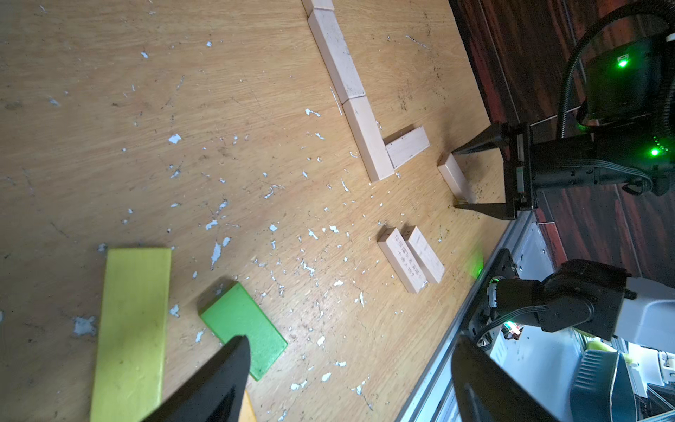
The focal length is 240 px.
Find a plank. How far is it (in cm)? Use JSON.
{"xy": [411, 144], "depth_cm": 31.5}
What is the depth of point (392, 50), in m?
0.340
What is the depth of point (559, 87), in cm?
45.9
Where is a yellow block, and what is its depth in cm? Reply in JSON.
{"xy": [132, 330], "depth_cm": 13.2}
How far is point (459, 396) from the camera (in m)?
0.088
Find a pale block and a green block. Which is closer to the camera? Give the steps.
Pale block: pixel (430, 262), depth ≈ 29.9 cm
Green block: pixel (233, 317), depth ≈ 16.2 cm
Compare the depths: 16.2 < 29.9
Closer to the camera: green block
